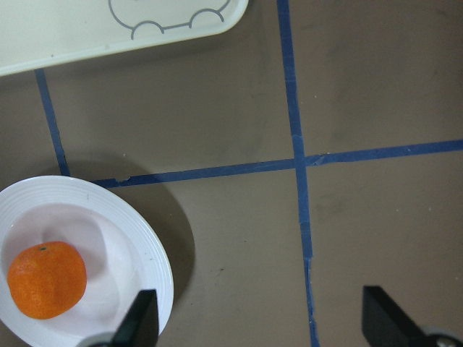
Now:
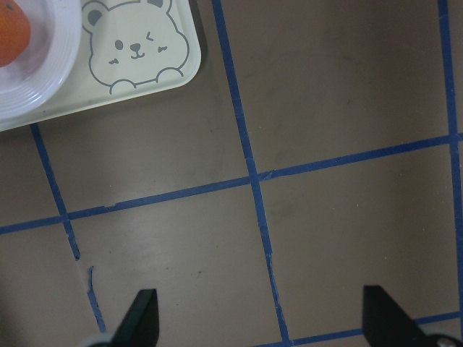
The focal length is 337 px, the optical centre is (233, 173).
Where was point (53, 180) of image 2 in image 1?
[57, 141]
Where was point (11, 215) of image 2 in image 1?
[9, 178]
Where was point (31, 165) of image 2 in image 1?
[34, 122]
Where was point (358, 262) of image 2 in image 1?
[420, 280]
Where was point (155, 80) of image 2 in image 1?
[189, 25]
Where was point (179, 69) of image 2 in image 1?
[219, 12]
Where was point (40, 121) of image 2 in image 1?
[47, 67]
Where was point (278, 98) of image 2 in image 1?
[344, 60]
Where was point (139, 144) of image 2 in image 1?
[161, 107]
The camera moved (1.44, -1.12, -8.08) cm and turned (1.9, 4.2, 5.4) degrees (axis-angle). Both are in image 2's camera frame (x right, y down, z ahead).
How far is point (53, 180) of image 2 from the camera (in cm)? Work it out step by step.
Same point in image 1: (57, 141)
Lens distortion: small
Corrected for the turn = (57, 141) rotated by (-1.9, -4.2, -5.4) degrees = (23, 170)
Disparity in x = 23 − 53 = -30 px
Pixels from centre = 23 − 233 = -210 px
Depth = (focal length × move right − pixels from centre × move ahead) ÷ disparity = (337 × 1.44 − (-210) × (-8.08)) ÷ (-30) = (485.28 − 1696.8) ÷ (-30) = -1211.52 ÷ (-30) = 40.4 cm
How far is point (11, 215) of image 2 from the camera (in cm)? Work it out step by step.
Same point in image 1: (9, 178)
Lens distortion: small
Corrected for the turn = (9, 178) rotated by (-1.9, -4.2, -5.4) degrees = (-27, 213)
Disparity in x = -27 − 11 = -38 px
Pixels from centre = -27 − 233 = -260 px
Depth = (focal length × move right − pixels from centre × move ahead) ÷ disparity = (337 × 1.44 − (-260) × (-8.08)) ÷ (-38) = (485.28 − 2100.8) ÷ (-38) = -1615.52 ÷ (-38) = 42.5 cm
